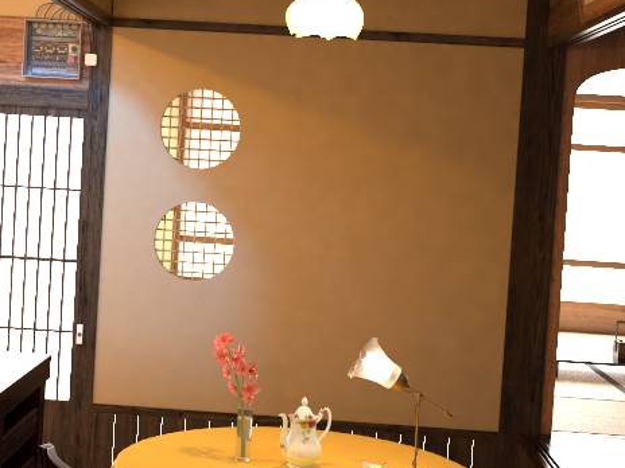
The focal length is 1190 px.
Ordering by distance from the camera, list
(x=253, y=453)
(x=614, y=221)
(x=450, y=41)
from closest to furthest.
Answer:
1. (x=253, y=453)
2. (x=450, y=41)
3. (x=614, y=221)

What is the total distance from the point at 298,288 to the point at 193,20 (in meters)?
1.51

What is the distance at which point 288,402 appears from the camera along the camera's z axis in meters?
6.33

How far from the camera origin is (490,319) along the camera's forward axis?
248 inches

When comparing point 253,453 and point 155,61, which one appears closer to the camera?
point 253,453

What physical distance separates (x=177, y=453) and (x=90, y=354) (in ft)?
6.69

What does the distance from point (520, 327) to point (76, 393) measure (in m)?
2.36

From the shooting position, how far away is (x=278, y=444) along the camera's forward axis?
4.65 metres

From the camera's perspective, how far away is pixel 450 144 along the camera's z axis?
6243mm

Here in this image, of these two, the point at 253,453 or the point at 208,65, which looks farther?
the point at 208,65

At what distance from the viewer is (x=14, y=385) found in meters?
4.10

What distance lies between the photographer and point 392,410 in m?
6.33

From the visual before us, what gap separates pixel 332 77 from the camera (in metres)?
6.22

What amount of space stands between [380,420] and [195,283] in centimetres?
121

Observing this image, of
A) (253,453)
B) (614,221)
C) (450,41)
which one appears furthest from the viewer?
(614,221)

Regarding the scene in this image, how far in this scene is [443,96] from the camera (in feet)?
20.4

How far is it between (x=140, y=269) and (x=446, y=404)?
69.0 inches

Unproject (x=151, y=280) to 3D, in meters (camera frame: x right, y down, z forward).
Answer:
(-0.85, 0.25, 6.29)

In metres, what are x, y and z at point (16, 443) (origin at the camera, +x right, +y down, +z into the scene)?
(-1.07, 0.76, 4.28)

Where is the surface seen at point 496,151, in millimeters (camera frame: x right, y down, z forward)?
(948, -430, 6246)

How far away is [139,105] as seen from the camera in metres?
6.23

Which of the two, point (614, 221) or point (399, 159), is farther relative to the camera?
point (614, 221)

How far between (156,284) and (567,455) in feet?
7.36
